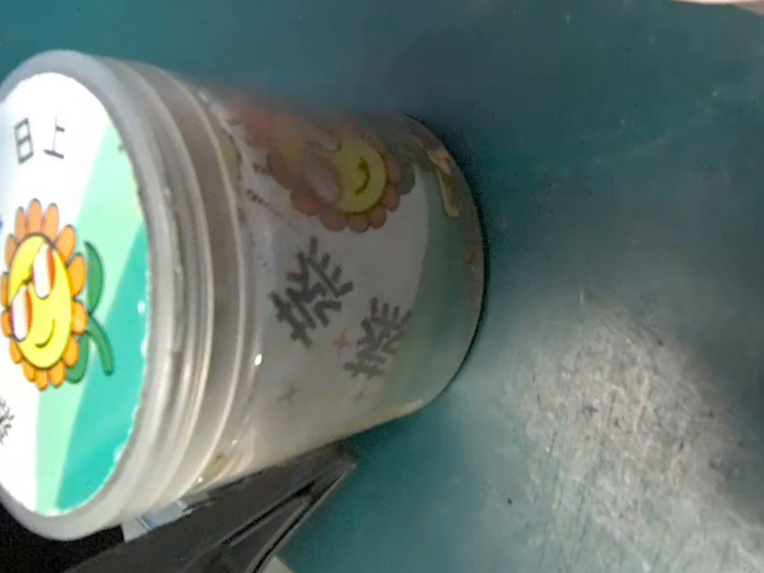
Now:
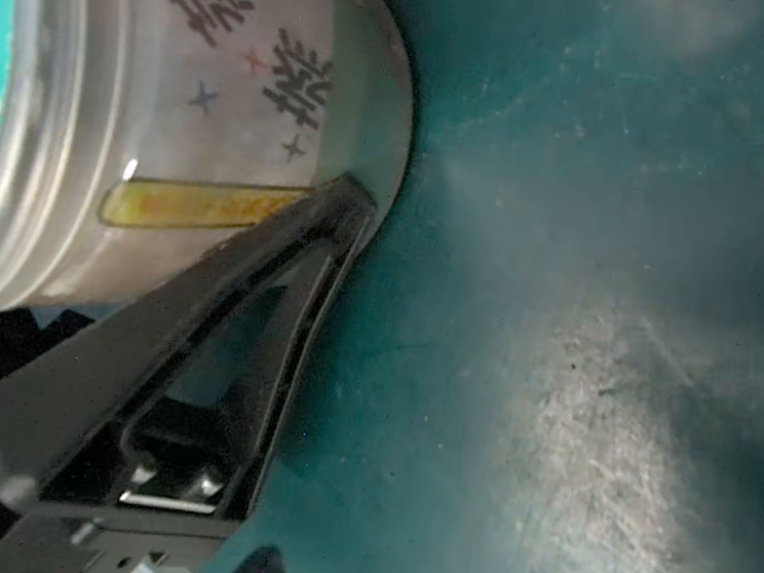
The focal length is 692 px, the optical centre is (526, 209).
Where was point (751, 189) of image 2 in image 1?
out of view
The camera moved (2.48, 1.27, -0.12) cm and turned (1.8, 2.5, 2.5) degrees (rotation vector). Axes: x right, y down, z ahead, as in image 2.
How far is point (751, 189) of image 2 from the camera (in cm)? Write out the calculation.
In image 1: out of view, so can't triangulate
Depth ~ 13.5 cm
